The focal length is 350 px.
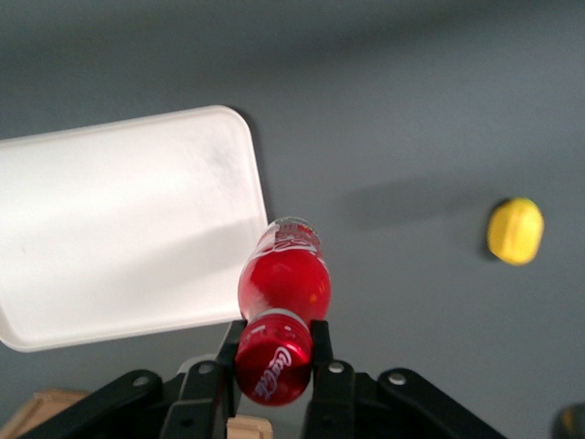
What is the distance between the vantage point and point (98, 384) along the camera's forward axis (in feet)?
1.643

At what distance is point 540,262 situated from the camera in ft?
1.548

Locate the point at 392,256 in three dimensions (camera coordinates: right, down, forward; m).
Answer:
(0.125, 0.048, 0.459)

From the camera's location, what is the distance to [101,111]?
1.277ft

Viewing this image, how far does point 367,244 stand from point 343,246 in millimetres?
32

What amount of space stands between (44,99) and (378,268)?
440mm

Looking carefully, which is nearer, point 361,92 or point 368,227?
point 361,92

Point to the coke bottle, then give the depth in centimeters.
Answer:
(283, 279), 17.4 centimeters

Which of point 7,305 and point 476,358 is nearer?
point 7,305

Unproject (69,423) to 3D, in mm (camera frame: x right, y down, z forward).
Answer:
(-55, 50, 85)

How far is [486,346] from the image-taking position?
510 millimetres

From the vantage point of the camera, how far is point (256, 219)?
1.427ft

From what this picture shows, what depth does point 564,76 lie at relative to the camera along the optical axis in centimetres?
40.1

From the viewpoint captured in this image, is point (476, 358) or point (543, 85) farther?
point (476, 358)

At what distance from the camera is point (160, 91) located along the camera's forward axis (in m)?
0.386

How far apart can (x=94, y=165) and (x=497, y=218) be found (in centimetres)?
48.9

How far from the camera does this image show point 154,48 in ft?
1.224

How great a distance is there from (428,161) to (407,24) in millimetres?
153
